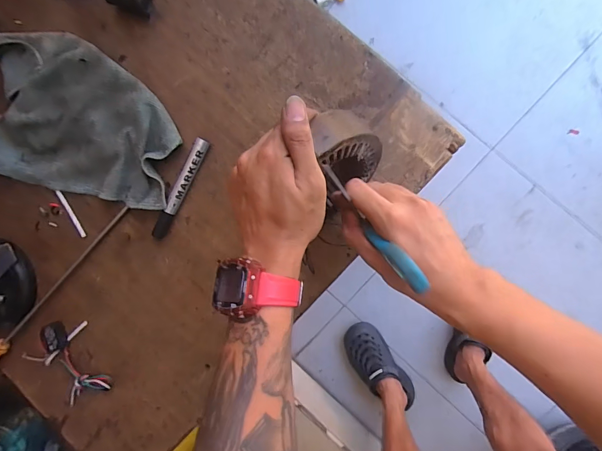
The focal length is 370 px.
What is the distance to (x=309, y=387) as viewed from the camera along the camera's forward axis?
110.3cm

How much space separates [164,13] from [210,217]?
0.255 m

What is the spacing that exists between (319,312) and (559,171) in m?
0.773

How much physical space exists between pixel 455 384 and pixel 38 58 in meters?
1.164

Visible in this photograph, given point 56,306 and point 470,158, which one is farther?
point 470,158

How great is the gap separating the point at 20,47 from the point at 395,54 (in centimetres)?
87.5

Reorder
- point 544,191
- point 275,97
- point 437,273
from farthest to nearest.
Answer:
point 544,191 → point 275,97 → point 437,273

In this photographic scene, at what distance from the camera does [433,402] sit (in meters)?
1.050

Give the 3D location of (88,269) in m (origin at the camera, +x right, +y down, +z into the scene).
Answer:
(-0.282, 0.058, 0.495)

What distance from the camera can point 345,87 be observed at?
16.14 inches

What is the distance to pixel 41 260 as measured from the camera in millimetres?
513

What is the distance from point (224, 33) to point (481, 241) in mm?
888

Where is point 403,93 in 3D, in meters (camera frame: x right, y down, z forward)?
(0.114, -0.146, 0.398)

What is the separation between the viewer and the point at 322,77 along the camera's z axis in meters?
0.415

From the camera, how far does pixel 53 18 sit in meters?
0.474

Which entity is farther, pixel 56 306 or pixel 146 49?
pixel 56 306

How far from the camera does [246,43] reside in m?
0.426

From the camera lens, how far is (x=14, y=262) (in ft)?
1.642

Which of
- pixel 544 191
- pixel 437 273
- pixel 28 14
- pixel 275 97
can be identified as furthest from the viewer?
pixel 544 191

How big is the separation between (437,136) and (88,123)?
416mm

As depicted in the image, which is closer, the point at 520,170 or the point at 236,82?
the point at 236,82

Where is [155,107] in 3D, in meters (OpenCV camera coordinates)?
(-0.175, -0.143, 0.443)

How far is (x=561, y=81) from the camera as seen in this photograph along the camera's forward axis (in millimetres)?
943
